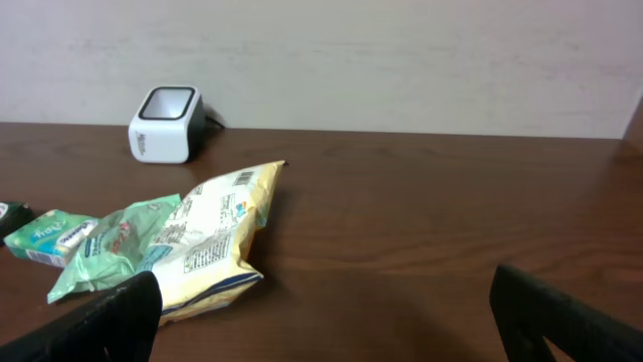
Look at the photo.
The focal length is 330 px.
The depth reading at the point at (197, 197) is 349 millimeters.
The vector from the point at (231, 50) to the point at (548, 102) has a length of 558 millimeters.
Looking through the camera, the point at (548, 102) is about 570 millimeters away.
